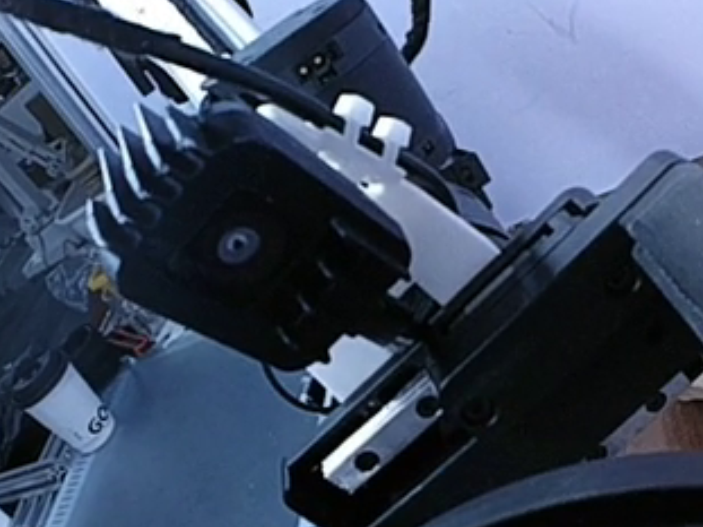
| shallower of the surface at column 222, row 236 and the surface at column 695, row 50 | the surface at column 222, row 236 |
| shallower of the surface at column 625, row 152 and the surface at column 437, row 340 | the surface at column 437, row 340 |
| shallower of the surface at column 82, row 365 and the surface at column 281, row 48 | the surface at column 281, row 48 |
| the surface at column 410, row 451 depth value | 17 cm |
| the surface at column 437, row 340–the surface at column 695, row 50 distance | 68 cm |
